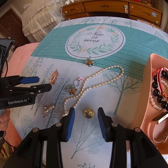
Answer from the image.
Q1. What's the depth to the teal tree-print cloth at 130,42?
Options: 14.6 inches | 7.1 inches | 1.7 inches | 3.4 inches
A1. 7.1 inches

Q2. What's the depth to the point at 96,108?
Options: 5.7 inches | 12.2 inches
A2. 5.7 inches

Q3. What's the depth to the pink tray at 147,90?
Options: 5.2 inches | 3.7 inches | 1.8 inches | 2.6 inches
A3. 3.7 inches

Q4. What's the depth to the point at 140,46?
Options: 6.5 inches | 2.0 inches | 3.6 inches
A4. 6.5 inches

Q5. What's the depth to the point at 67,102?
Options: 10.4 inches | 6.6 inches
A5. 6.6 inches

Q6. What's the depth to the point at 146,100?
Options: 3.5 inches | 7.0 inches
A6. 3.5 inches

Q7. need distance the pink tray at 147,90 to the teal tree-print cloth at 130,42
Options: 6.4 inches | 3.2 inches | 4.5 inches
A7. 6.4 inches

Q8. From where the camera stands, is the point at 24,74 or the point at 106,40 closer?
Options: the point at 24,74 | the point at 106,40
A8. the point at 106,40

